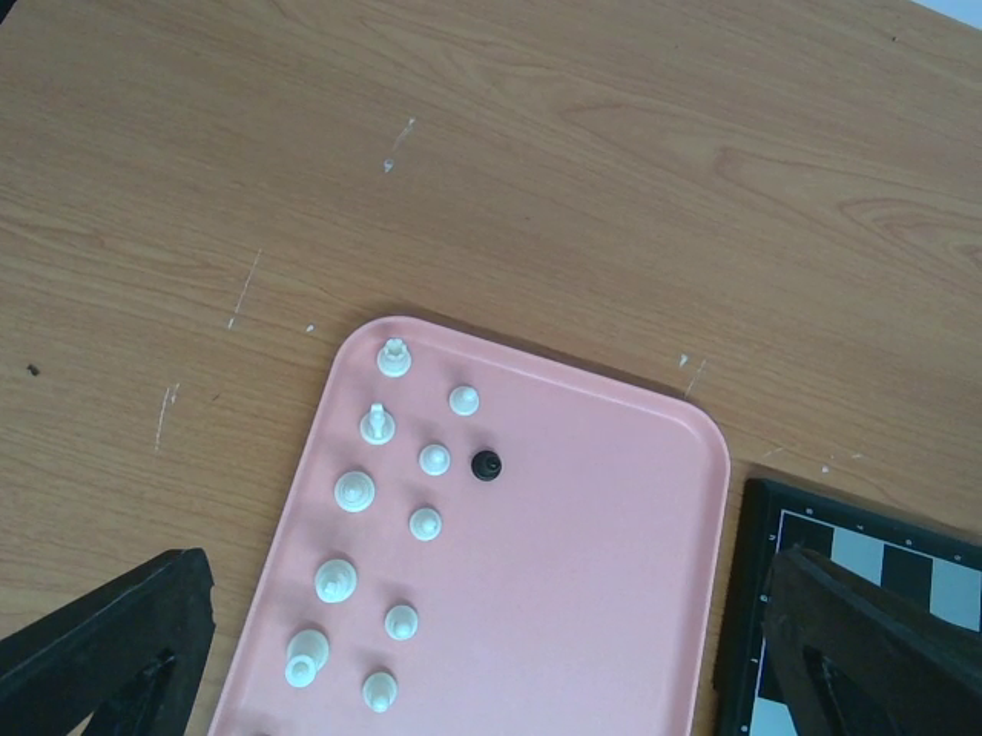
Q1. How far are you from the pink tray at pixel (560, 589)? Measure from the fingertips. No need to be exact.
A1. Around 229 mm to the pink tray at pixel (560, 589).

